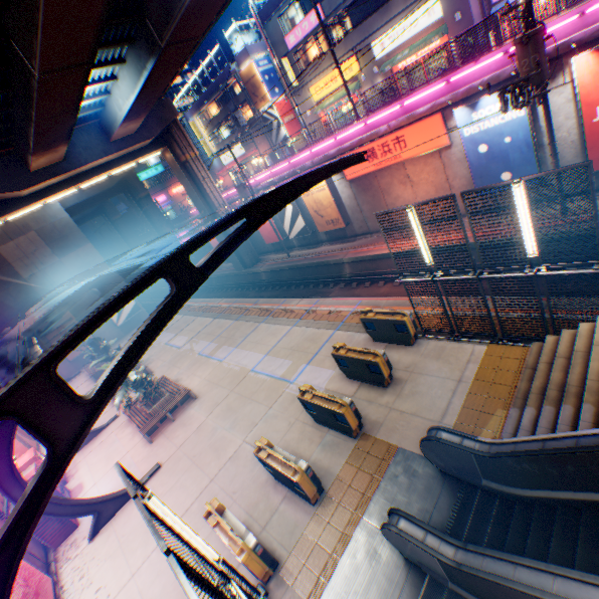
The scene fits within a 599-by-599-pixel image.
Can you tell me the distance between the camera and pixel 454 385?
9.40 meters

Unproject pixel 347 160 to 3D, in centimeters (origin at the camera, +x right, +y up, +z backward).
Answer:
(137, 400, -913)

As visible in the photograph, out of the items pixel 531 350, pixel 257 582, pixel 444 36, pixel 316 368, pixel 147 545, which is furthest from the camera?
pixel 444 36

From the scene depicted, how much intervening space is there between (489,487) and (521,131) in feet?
45.9

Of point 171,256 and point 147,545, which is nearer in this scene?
point 171,256

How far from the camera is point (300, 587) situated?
710 centimetres

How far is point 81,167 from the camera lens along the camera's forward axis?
843 inches

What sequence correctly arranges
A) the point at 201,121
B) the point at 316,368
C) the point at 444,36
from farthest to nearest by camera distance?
the point at 201,121
the point at 444,36
the point at 316,368

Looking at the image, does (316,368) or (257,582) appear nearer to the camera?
(257,582)

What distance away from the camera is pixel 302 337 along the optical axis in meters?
15.7

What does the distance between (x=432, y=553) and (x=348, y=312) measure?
425 inches

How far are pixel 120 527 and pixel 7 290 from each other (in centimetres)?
2546

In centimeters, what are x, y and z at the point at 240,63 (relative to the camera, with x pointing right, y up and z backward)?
(-675, 2711, -3619)

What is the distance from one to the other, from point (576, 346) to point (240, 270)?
90.9ft

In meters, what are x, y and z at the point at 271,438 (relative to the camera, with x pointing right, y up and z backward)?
(-0.94, -4.74, -11.11)

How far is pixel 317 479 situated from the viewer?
827 cm

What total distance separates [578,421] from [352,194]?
1814 centimetres

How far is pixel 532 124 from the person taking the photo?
44.7 feet

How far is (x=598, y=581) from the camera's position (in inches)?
139

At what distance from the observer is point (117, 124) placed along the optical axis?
20.6 meters

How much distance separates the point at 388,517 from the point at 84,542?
11.0m

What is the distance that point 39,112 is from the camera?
44.3ft

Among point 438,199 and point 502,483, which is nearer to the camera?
point 502,483
